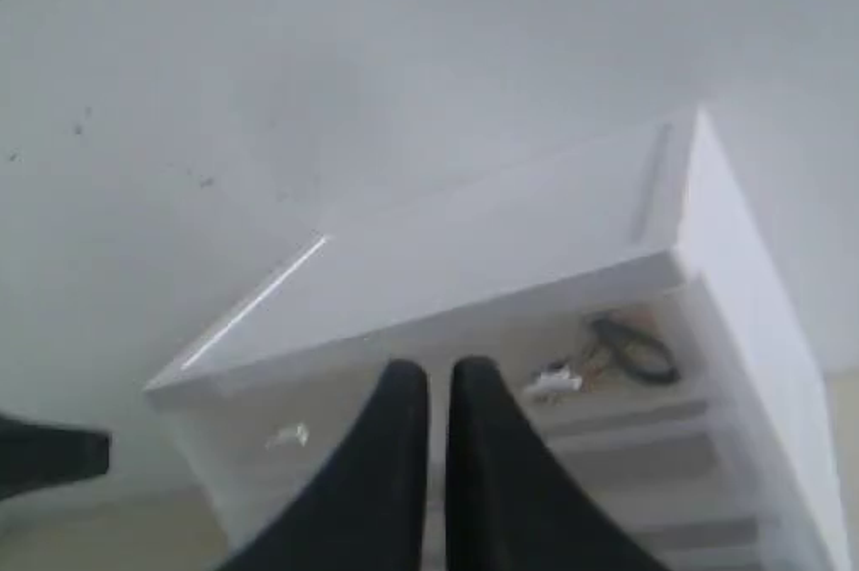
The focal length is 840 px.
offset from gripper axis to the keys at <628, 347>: right by 9.6 centimeters; down by 14.7 centimeters
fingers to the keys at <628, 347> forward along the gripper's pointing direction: 26.5 centimeters
